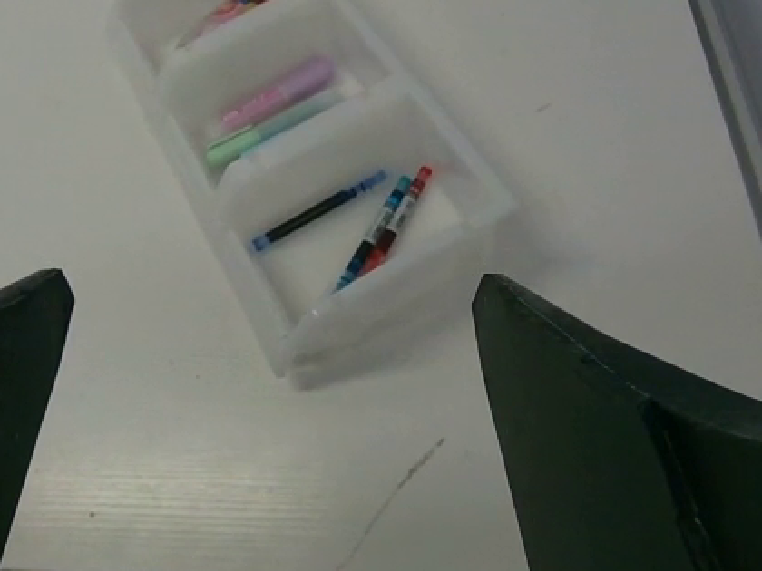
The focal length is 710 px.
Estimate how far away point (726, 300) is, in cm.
44.9
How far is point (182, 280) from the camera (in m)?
0.53
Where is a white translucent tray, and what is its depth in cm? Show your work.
Location: (390, 125)
Edge pixels: (186, 193), (413, 79)
Size in pixels = √((413 − 186)² + (193 − 79)²) = 254 px
True size ≈ 18.4 cm
Distance = focal length × true size / size in pixels = 710 × 18.4 / 254 = 51.4 cm
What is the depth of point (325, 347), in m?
0.47
